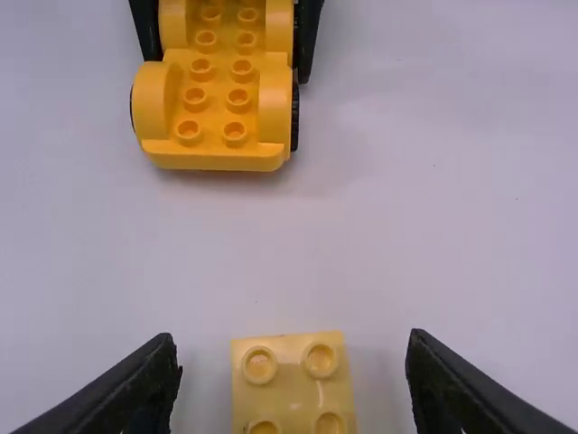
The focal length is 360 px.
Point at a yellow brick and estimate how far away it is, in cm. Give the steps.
Pixel: (293, 384)
Endpoints: (231, 382), (351, 382)
Apparent size = 351 - 231 = 120 px
Real size ≈ 3.2 cm
Depth = focal length * real size / apparent size = 360 * 3.2 / 120 = 9.6 cm
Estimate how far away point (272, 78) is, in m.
0.128
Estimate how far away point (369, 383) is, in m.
0.115
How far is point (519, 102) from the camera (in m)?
0.180
